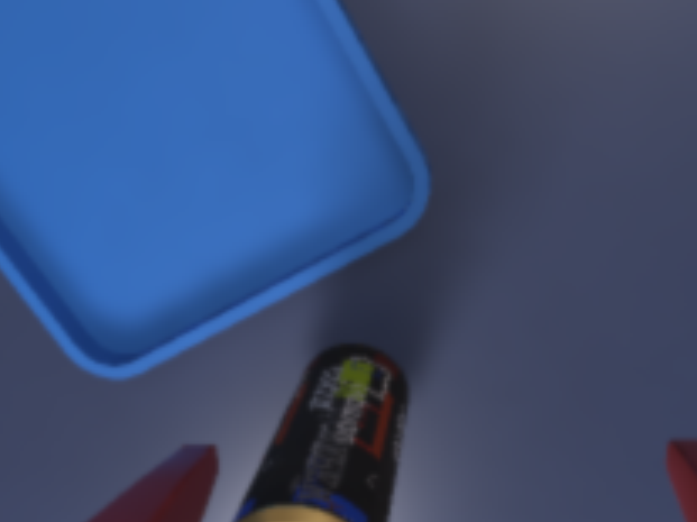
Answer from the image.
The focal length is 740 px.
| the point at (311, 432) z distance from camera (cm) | 28 |
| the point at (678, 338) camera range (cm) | 33 |
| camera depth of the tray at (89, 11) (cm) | 33 |
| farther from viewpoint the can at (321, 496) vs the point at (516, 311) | point at (516, 311) |
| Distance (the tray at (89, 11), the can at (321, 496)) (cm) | 22 |
